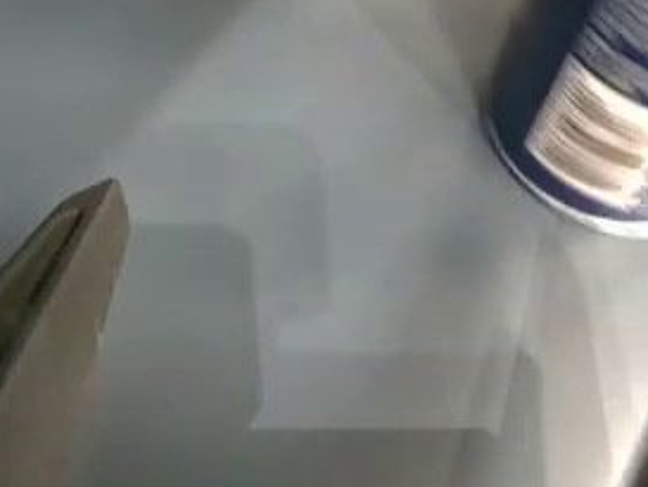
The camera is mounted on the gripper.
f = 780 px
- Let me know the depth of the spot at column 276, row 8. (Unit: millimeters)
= 194
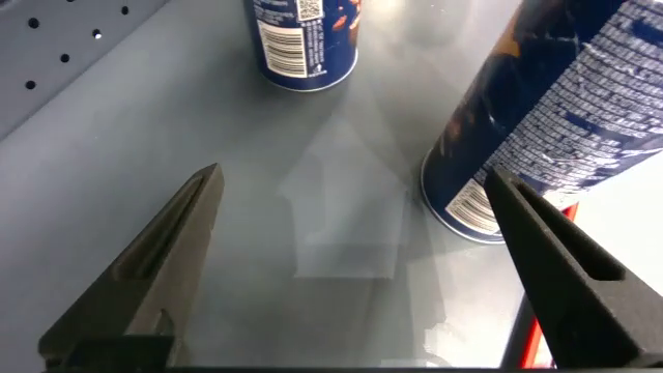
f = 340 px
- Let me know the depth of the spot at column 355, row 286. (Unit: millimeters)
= 155
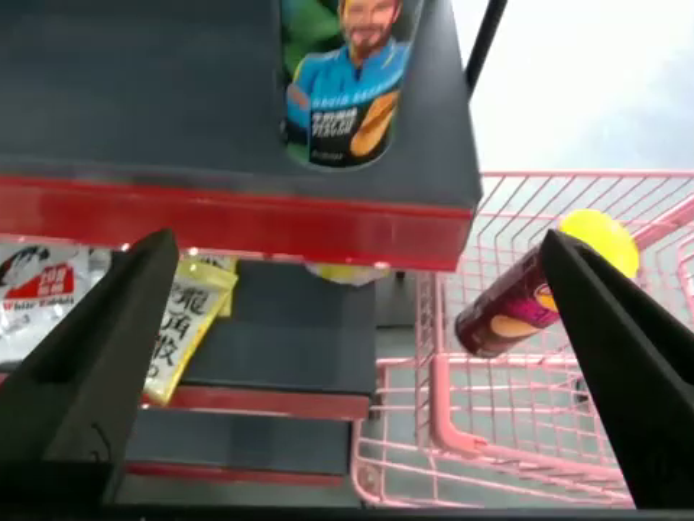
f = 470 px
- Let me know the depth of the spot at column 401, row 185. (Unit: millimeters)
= 240
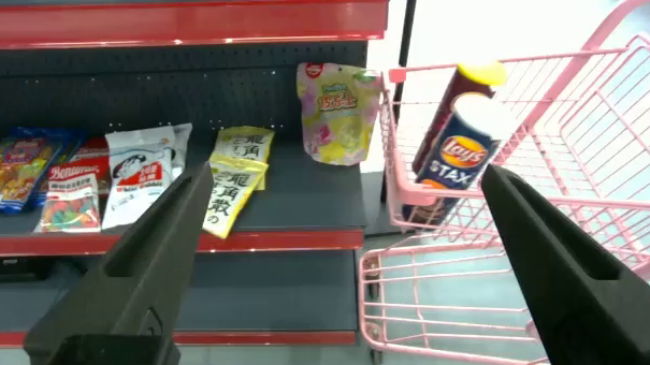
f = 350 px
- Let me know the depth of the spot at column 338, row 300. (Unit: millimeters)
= 960
